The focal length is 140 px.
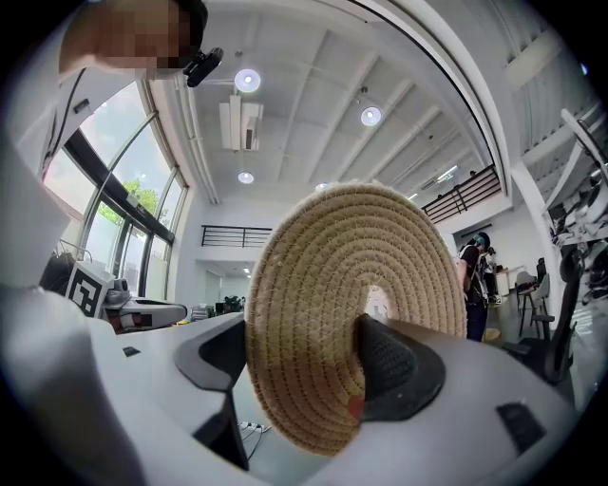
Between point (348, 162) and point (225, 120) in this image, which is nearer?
point (225, 120)

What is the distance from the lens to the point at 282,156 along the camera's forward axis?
4892mm

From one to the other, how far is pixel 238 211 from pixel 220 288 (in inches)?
200.09

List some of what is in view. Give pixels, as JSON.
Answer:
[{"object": "lid", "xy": [332, 285]}]

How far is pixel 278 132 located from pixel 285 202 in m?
2.807

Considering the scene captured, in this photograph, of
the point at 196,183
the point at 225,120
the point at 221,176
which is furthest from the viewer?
the point at 221,176

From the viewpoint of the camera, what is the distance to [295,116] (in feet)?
11.928

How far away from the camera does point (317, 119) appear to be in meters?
3.778

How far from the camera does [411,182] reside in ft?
20.238

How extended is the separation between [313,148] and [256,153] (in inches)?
84.35

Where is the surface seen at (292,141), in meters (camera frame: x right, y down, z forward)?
(-0.466, -3.673, 4.510)

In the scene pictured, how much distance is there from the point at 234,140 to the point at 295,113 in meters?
2.086

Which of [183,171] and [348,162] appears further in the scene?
[348,162]

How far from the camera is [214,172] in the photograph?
16.256ft

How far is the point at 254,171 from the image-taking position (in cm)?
537.0

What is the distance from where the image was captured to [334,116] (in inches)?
144.06

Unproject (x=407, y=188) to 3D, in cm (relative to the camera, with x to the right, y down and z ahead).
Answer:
(558.3, -304.4, 660.2)

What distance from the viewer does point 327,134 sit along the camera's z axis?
4258 mm
